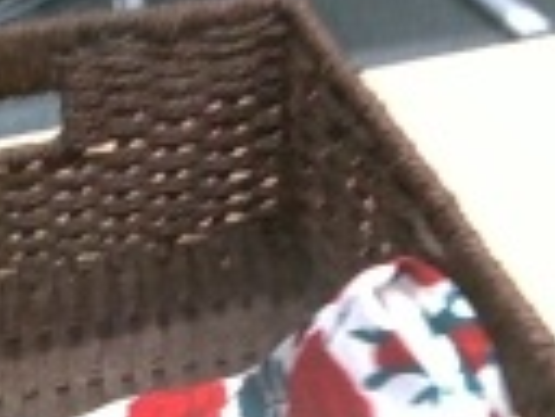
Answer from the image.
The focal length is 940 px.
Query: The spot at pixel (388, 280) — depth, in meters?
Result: Maybe 0.218 meters.
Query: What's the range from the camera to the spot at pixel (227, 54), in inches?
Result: It's about 14.0 inches away.
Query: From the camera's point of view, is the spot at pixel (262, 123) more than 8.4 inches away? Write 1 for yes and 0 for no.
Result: 1
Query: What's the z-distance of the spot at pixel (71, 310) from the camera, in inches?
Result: It's roughly 15.0 inches from the lens.
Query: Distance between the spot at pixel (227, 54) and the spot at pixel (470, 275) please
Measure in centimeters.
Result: 15.5 centimeters or so.
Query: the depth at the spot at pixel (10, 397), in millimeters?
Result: I'd estimate 346 millimeters.
